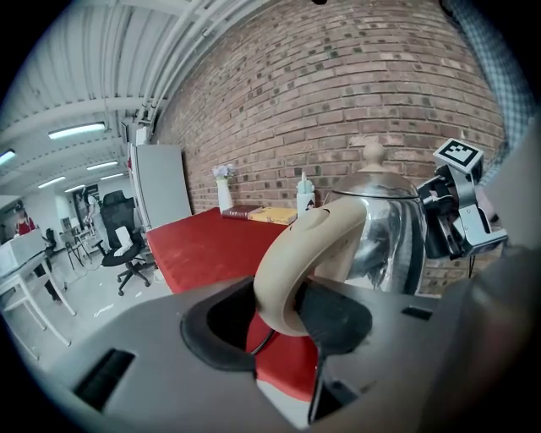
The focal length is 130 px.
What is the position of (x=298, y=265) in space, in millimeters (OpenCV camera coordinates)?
(15, 29, 70)

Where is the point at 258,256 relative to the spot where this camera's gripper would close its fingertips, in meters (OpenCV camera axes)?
(-0.050, 0.068, 0.243)

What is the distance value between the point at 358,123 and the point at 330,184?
0.29 m

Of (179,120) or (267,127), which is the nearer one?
(267,127)

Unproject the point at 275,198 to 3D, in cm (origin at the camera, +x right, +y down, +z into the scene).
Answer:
(1.3, -9.3, 74.2)

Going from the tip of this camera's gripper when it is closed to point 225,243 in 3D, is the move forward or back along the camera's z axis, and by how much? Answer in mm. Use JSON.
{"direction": "forward", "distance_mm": 336}

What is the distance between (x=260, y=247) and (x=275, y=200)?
39.7 cm

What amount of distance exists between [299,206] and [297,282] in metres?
0.50

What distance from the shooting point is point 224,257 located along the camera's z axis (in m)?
0.36

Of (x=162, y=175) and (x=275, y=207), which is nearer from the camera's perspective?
(x=275, y=207)

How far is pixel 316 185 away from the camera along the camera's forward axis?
58.9 centimetres

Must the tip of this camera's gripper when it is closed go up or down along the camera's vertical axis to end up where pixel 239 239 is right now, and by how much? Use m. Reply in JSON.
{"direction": "down", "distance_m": 0.042}

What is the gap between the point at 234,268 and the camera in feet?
1.01

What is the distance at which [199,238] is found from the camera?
494 mm

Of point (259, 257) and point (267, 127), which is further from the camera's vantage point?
point (267, 127)

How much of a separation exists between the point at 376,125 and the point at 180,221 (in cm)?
121.8

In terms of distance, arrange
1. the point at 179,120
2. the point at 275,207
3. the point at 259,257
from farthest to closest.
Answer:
the point at 179,120 > the point at 275,207 > the point at 259,257

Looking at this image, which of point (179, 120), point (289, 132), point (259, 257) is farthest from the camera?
point (179, 120)

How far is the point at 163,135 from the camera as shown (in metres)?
1.67

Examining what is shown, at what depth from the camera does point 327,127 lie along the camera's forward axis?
0.48m

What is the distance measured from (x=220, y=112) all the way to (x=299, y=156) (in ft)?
2.51

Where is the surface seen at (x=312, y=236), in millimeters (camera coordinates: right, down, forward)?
(24, 13, 74)

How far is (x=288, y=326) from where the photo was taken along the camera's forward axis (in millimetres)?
83

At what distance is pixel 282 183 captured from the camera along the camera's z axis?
68.8 cm

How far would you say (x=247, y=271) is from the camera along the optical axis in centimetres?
29.2

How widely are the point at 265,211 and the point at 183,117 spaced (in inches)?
63.69

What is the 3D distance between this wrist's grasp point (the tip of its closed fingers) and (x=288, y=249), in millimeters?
50
